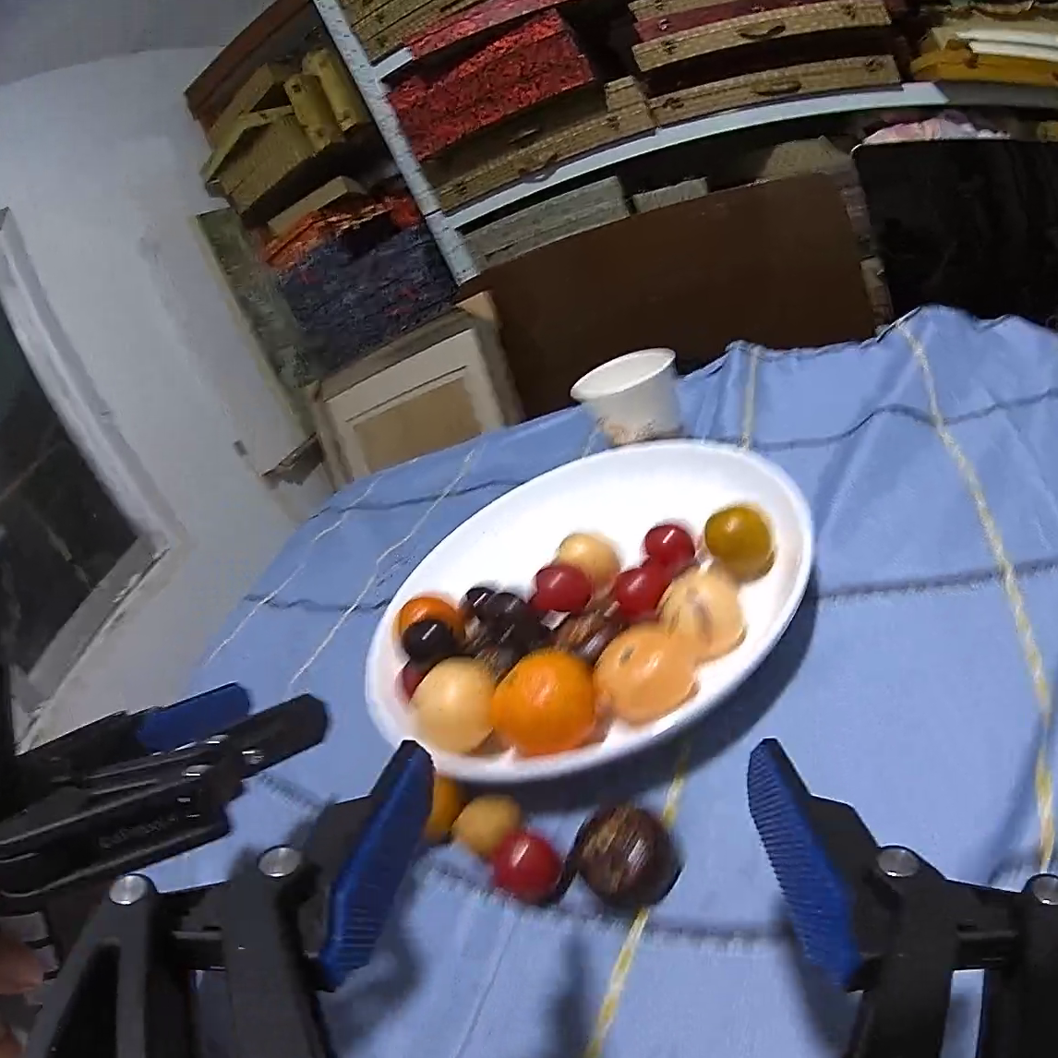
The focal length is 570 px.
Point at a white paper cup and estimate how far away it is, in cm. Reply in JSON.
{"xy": [627, 392], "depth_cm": 35.6}
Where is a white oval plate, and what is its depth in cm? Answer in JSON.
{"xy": [617, 492], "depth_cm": 38.3}
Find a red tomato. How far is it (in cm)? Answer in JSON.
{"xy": [524, 863], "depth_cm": 19.1}
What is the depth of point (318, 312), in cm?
137.2
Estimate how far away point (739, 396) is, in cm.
44.0
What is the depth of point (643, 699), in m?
0.225
